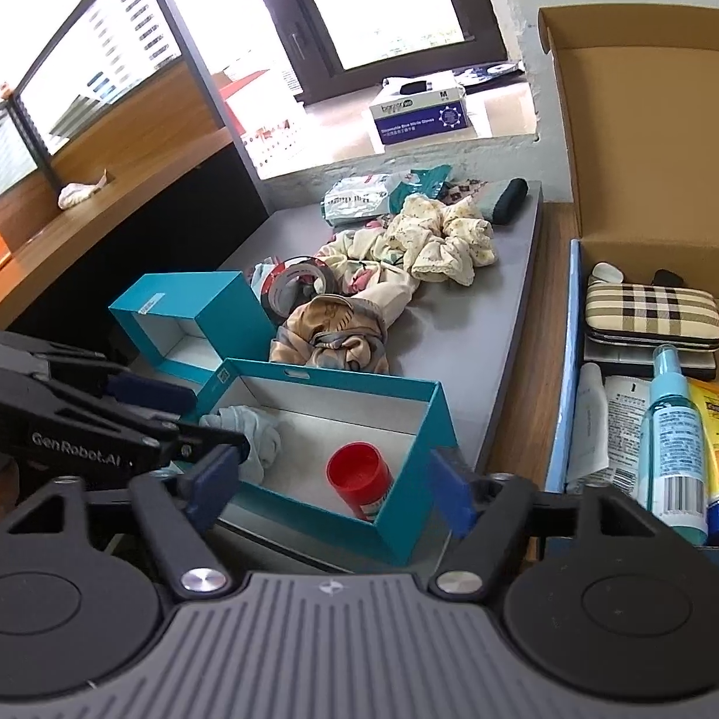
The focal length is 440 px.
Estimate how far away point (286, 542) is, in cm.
23.7
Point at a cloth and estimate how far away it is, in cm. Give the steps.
Location: (259, 427)
Endpoints: (227, 407), (270, 465)
Size in the image = √((270 - 227)² + (465 - 407)²) = 72 px
Real size ≈ 4.6 cm
Depth = focal length × real size / size in the image = 440 × 4.6 / 72 = 28.1 cm
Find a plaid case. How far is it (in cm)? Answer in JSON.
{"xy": [623, 313], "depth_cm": 24.2}
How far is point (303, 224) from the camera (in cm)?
58.1
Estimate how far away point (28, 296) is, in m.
0.36
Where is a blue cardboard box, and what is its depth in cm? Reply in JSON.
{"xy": [194, 310], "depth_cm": 29.8}
